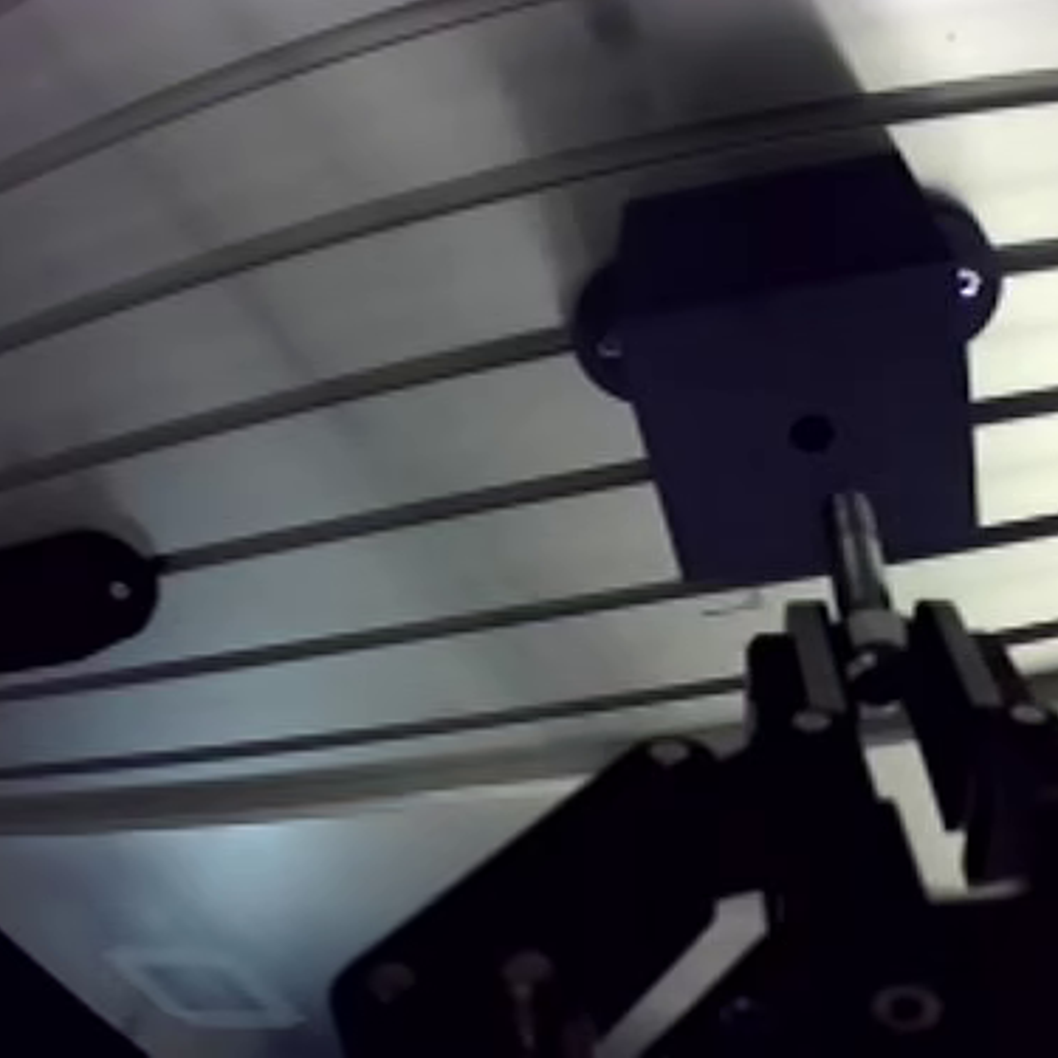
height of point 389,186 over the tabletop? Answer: 0.0 centimetres.
